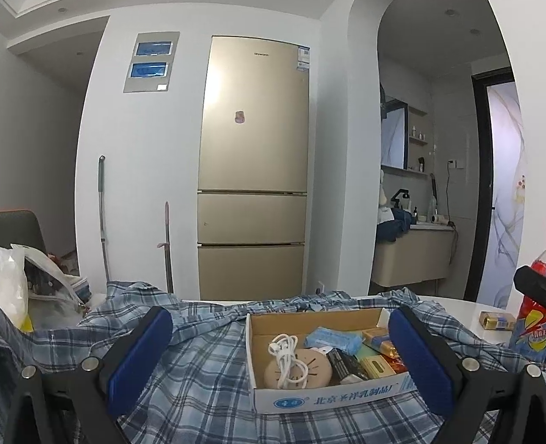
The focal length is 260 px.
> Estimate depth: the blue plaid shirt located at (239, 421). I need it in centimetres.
20.7 centimetres
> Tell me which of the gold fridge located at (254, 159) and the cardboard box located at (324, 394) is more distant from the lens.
The gold fridge
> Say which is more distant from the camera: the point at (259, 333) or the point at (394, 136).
The point at (394, 136)
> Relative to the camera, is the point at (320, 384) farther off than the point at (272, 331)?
No
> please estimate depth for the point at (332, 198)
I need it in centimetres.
155.0 centimetres
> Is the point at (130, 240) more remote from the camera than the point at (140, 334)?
Yes
